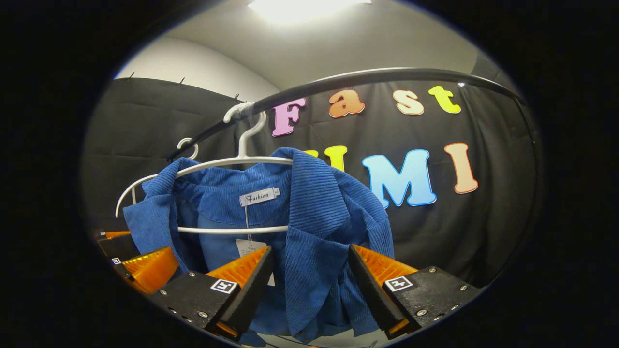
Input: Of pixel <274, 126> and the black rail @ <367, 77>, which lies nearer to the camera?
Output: Should be the black rail @ <367, 77>.
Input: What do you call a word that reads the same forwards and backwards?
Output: A palindrome
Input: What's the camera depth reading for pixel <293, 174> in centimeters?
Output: Approximately 16.0 centimeters.
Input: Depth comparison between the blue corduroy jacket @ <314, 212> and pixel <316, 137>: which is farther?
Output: Pixel <316, 137> is the farther one.
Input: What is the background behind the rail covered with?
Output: Black fabric
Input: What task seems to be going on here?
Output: Handling clothing on a hanger
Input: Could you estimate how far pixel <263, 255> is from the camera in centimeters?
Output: Its depth is about 12.6 centimeters.
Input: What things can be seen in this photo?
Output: A blue corduroy garment, white hangers, a dark rail, colorful letters on a black backdrop, and black and orange grippers.
